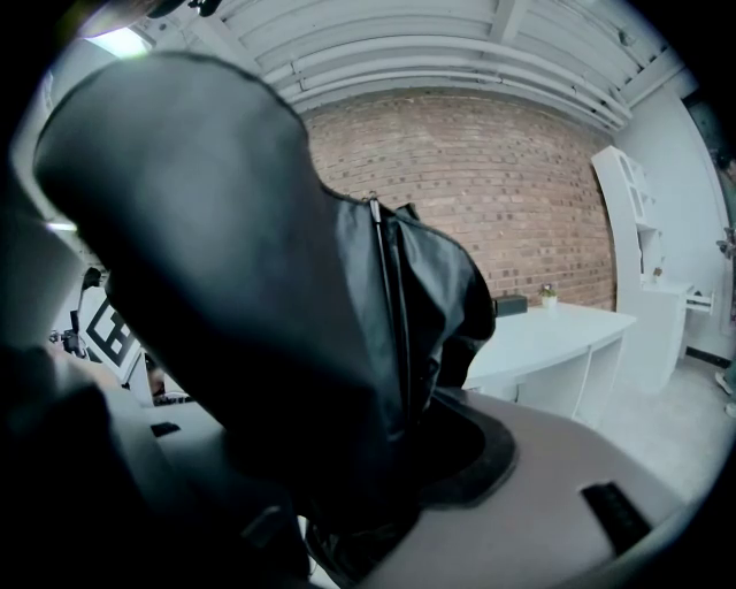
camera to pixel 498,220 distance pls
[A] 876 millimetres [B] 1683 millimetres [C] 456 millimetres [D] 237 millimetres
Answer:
A
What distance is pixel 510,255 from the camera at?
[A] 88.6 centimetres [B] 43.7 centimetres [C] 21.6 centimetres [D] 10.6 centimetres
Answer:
A
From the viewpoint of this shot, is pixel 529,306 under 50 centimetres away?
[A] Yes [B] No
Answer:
B
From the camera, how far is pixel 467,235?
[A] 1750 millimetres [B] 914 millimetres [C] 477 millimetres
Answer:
B
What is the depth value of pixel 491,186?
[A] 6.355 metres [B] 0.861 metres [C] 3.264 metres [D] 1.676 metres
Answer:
B
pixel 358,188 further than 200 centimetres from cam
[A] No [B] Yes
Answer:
A
